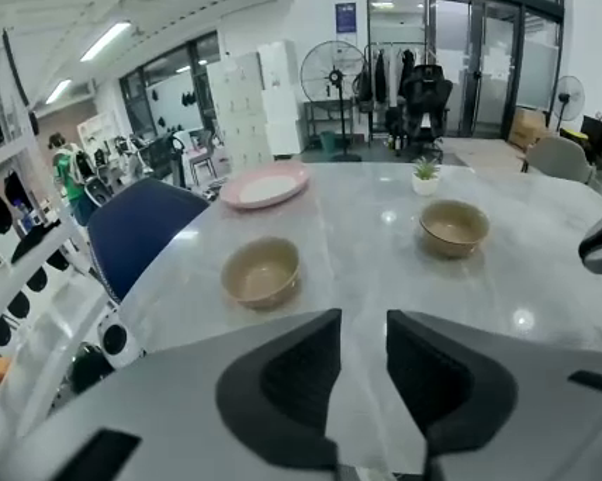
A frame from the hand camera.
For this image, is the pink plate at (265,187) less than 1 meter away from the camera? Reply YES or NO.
YES
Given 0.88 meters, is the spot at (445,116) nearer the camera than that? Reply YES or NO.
NO
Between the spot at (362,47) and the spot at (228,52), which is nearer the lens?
the spot at (362,47)
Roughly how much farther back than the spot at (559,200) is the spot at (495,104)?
1.76 meters
